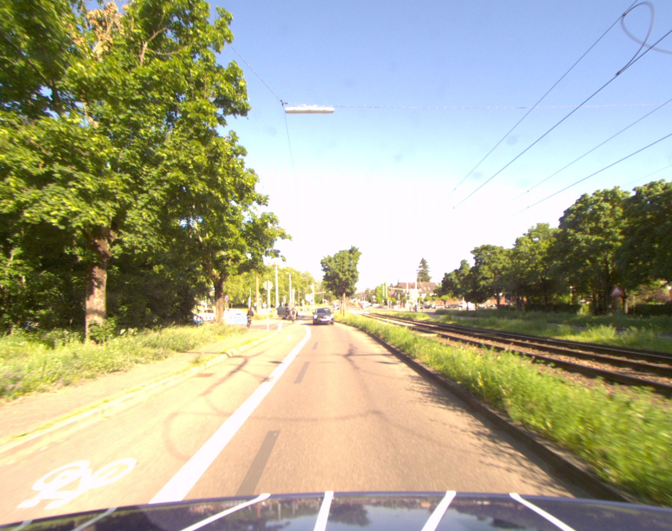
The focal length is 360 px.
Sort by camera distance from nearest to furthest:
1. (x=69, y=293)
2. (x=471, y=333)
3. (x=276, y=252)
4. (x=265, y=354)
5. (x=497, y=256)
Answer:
(x=265, y=354) → (x=69, y=293) → (x=471, y=333) → (x=276, y=252) → (x=497, y=256)

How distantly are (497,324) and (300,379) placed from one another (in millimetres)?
18746

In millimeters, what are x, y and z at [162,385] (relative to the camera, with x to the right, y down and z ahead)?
(-3726, 2579, 7391)

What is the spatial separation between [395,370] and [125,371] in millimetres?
6635

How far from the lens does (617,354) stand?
39.7 ft

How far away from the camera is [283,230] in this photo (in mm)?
23972

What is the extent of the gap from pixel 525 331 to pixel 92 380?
62.9ft

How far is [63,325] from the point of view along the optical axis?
14.7 metres

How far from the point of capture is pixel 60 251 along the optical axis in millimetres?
14927

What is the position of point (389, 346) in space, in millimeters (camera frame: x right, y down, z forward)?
(2011, 3129, 13538)

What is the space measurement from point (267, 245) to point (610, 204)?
3060 cm

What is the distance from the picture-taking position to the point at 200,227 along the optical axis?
770 inches

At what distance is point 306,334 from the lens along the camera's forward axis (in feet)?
72.5

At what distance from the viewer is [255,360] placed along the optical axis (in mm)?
11674

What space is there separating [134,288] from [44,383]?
47.2 ft

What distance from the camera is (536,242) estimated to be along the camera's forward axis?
45.9m

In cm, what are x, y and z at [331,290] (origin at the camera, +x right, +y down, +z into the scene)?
(-75, 383, 5325)

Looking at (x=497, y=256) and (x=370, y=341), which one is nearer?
(x=370, y=341)

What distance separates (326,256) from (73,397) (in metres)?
37.8

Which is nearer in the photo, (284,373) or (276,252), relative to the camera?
(284,373)

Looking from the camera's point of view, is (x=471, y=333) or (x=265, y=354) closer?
(x=265, y=354)

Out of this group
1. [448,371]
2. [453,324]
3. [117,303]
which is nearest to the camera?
[448,371]

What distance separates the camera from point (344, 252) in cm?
4591
